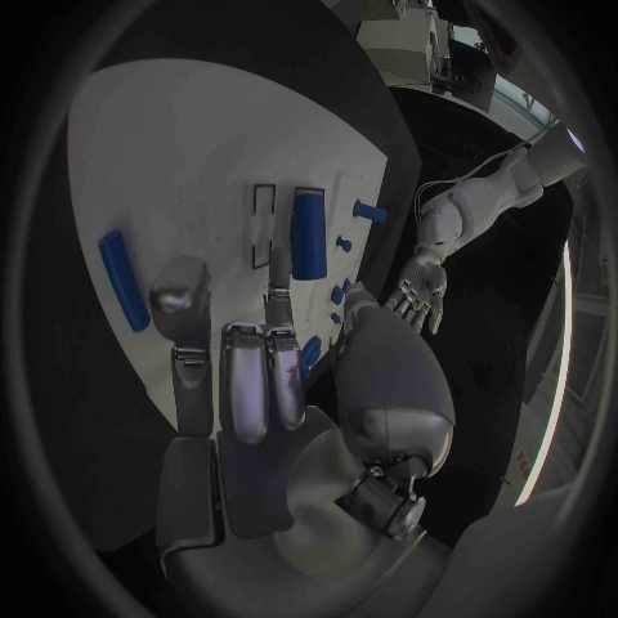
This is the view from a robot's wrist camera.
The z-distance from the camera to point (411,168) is three hundred eighty millimetres.
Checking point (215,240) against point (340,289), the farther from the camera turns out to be point (340,289).
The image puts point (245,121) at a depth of eighty-eight millimetres.
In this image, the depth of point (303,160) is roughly one hundred thirty-seven millimetres.
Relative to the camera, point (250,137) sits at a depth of ninety-six millimetres.
